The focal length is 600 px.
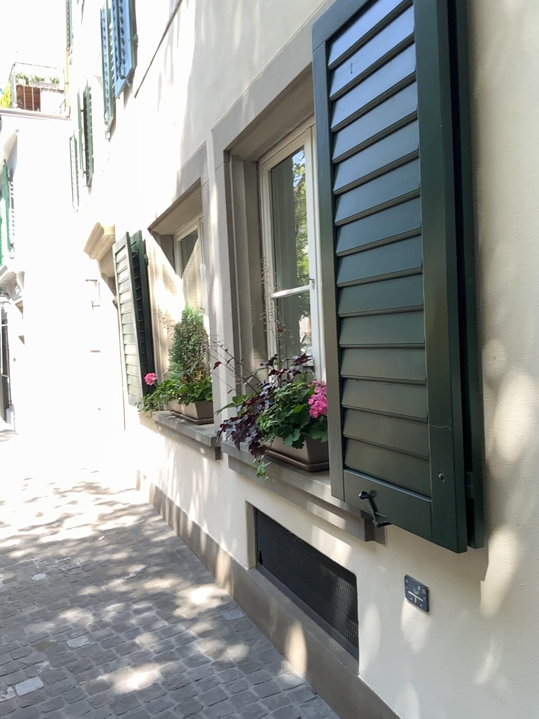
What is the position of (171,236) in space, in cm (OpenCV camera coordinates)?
(-79, -96, 476)

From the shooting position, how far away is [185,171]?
3.70 metres

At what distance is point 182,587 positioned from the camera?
3.51 m

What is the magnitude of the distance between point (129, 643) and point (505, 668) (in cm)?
204

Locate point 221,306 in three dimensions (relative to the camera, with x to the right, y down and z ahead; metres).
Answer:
(-0.26, -0.28, 3.24)

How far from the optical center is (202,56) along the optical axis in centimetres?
335

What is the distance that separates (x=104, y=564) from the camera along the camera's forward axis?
4.00m

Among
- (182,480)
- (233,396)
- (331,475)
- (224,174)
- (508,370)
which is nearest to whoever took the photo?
(508,370)

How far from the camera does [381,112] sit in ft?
5.30

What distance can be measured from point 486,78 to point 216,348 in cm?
219

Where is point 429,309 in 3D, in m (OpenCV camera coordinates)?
(0.39, -0.12, 1.46)

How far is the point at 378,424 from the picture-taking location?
1.71 m

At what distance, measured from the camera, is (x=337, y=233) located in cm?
186

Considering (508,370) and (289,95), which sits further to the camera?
(289,95)

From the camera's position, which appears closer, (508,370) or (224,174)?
(508,370)

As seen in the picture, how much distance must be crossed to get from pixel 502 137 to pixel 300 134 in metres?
1.43

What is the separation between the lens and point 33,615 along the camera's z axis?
3322mm

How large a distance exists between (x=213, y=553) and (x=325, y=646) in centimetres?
150

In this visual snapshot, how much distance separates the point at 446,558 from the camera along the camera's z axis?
1.64m

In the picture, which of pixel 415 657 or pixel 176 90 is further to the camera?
pixel 176 90

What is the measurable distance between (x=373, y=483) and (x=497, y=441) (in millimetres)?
433

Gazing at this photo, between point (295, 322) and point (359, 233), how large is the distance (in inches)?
52.4

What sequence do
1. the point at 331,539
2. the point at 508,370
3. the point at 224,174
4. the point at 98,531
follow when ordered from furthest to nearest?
the point at 98,531 → the point at 224,174 → the point at 331,539 → the point at 508,370
